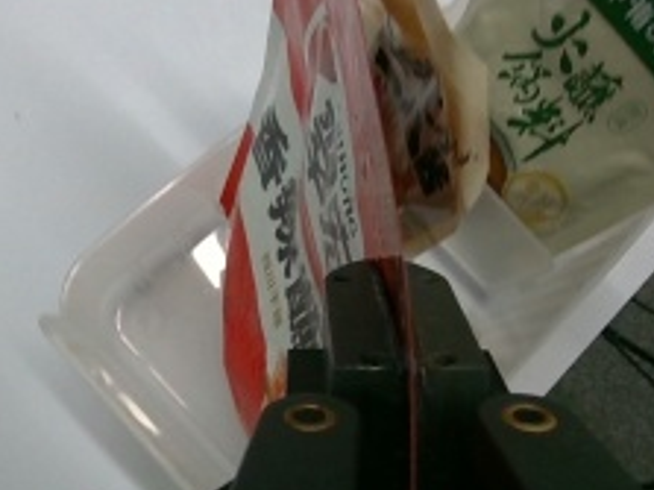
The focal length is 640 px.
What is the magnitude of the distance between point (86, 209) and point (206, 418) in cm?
11.4

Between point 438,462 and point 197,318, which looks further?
point 197,318

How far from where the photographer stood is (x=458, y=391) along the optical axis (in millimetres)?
79

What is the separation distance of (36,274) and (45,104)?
0.284 ft

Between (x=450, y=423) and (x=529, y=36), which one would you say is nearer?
(x=450, y=423)

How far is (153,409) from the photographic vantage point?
0.926 ft

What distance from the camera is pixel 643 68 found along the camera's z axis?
235 mm

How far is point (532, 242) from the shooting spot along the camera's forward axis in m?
0.274

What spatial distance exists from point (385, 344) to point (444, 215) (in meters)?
0.141

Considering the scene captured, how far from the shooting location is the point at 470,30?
27.9cm

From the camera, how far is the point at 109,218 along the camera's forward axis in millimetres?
304

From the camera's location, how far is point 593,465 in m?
0.063

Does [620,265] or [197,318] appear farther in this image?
[620,265]

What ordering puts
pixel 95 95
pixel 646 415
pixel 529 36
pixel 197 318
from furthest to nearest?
pixel 646 415 → pixel 95 95 → pixel 197 318 → pixel 529 36

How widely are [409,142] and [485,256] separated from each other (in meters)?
0.100

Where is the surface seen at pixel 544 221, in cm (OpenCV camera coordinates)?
(9.8, -1.0, 28.7)

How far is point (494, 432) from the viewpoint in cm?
6.9

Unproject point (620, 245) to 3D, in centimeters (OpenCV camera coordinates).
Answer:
(11.5, 0.0, 24.9)

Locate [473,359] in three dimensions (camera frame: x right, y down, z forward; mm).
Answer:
(19, 15, 81)

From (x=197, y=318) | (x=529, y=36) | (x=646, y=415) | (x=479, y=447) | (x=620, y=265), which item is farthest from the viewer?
(x=646, y=415)

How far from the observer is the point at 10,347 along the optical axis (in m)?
0.279

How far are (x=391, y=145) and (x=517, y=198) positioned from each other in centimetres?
7.8
